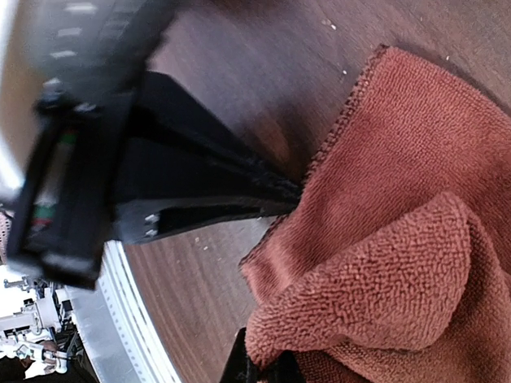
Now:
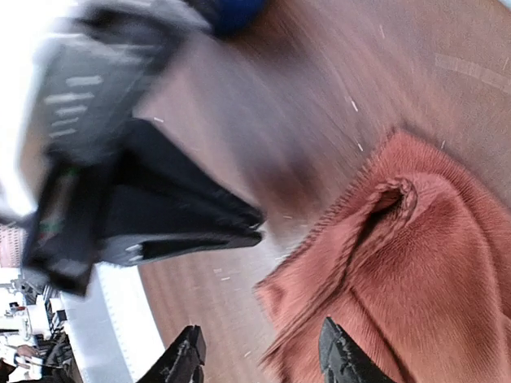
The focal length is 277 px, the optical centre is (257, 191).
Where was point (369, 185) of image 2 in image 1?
[360, 116]
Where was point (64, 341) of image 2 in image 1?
[76, 332]
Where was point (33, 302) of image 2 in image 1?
[43, 296]
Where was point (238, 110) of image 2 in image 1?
[208, 58]
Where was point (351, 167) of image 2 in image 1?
[336, 98]
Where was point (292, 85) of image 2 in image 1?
[263, 20]
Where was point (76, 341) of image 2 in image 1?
[82, 332]
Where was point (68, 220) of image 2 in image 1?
moved
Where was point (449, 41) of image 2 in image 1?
out of view
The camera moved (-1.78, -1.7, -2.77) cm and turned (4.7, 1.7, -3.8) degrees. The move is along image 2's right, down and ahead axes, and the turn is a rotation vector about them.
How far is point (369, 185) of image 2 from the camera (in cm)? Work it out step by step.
Same point in image 1: (360, 116)
Lens distortion: too large to triangulate
Estimated depth ≈ 14.2 cm
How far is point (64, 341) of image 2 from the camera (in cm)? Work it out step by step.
Same point in image 1: (76, 332)
Lens distortion: too large to triangulate
Estimated depth ≈ 67.6 cm
